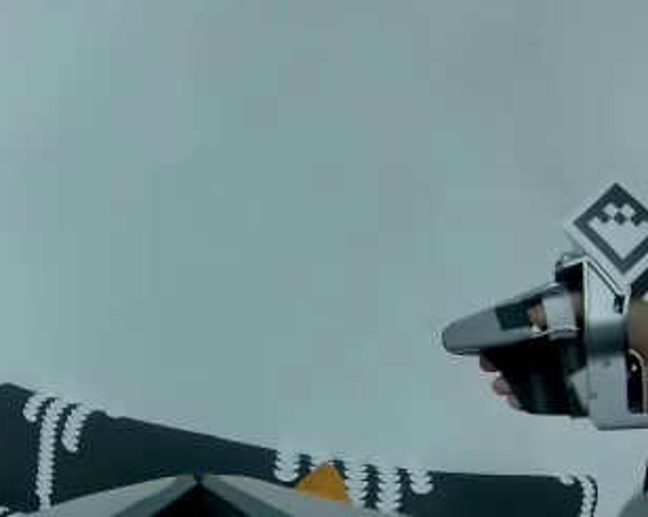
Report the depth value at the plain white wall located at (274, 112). about 0.603m
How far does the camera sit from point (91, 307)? about 0.540m
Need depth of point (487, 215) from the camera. about 0.636m
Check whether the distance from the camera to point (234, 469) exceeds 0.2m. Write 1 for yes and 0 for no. 1
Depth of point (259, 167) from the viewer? about 0.595m
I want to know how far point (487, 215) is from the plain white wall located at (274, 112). about 0.437m
